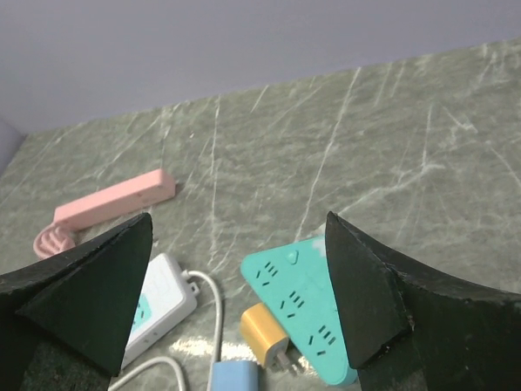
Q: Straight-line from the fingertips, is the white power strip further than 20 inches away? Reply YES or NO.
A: NO
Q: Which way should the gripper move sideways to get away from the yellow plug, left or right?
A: left
